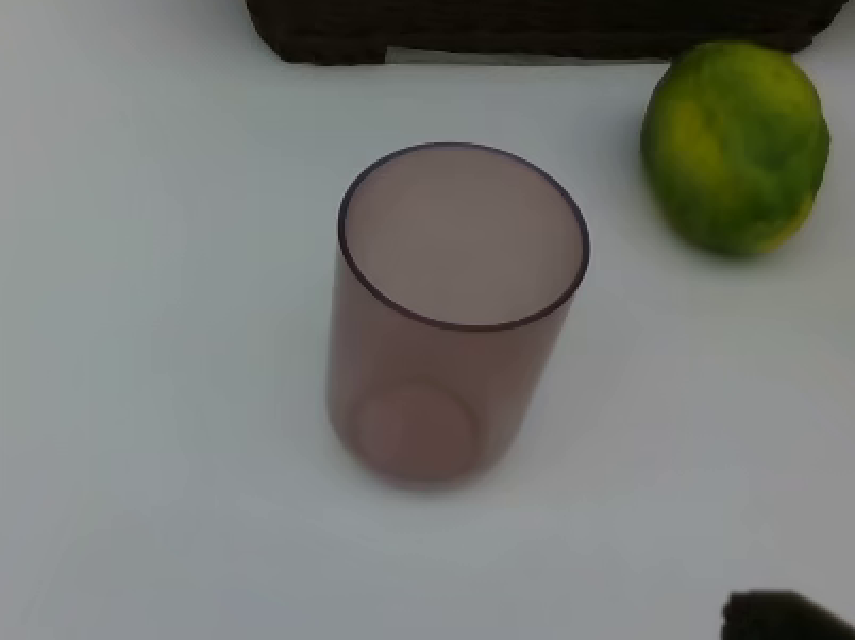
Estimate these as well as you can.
How wide is the green fruit, so I know how far to open the claw, in centimetres? -> 6.4 centimetres
how far away is the green fruit from the camera in this shot
(in centimetres) -> 43.0 centimetres
